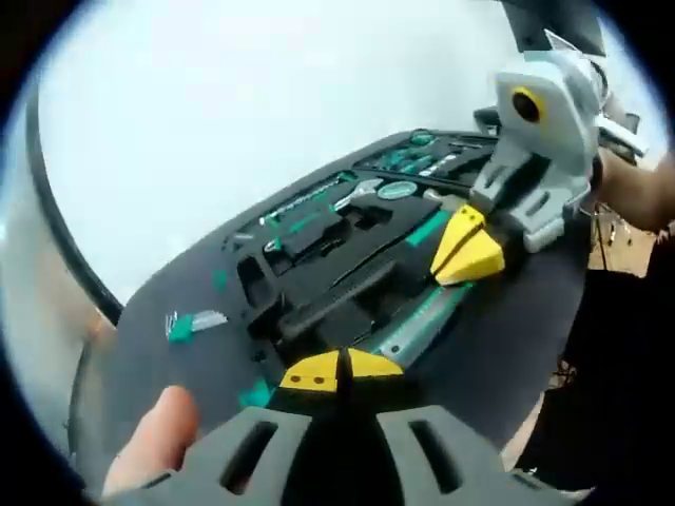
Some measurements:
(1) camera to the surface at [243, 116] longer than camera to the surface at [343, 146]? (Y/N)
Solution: N
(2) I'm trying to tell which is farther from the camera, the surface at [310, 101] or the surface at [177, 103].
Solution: surface at [310, 101]
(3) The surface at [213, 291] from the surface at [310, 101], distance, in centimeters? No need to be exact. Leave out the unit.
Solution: 58
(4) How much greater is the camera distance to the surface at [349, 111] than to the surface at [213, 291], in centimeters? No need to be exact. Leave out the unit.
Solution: 31
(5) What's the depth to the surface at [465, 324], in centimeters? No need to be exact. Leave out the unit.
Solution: 13
